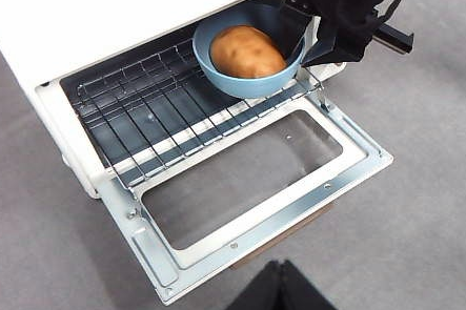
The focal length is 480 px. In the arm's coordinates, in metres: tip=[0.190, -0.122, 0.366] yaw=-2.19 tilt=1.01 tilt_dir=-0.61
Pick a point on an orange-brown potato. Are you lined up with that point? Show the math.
Orange-brown potato: pixel (247, 50)
Spot straight below the gripper: below the picture
Gap right in the picture: about -0.039 m
Gap up in the picture: about 0.371 m
Picture right, in the arm's axes = (cos(yaw), sin(yaw)) = (cos(-2.19), sin(-2.19)) = (-0.580, -0.814)
Picture up, in the arm's axes = (-sin(yaw), cos(yaw)) = (0.814, -0.580)
Move = gap right * picture right + gap up * picture up = -0.039 * (-0.580, -0.814) + 0.371 * (0.814, -0.580) = (0.325, -0.183) m
Goal = tip + move = (0.190, -0.122) + (0.325, -0.183) = (0.515, -0.305) m
Length of the move = sqrt(0.325^2 + (-0.183)^2) = 0.373 m
Lined up (within 0.02 m)? 0.373 >= 0.02, so no
